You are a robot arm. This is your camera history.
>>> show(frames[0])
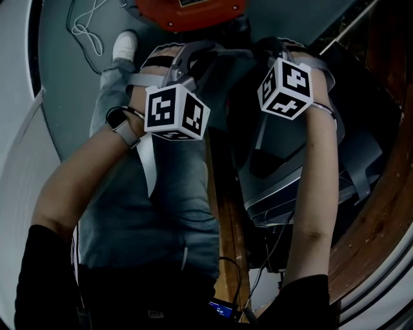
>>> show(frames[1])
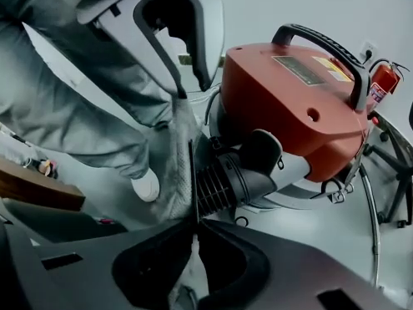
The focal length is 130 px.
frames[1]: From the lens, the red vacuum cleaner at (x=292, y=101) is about 8 centimeters away.
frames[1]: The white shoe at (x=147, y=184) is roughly 11 centimeters across.
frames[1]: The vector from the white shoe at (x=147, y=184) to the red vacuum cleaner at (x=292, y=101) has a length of 56 centimeters.
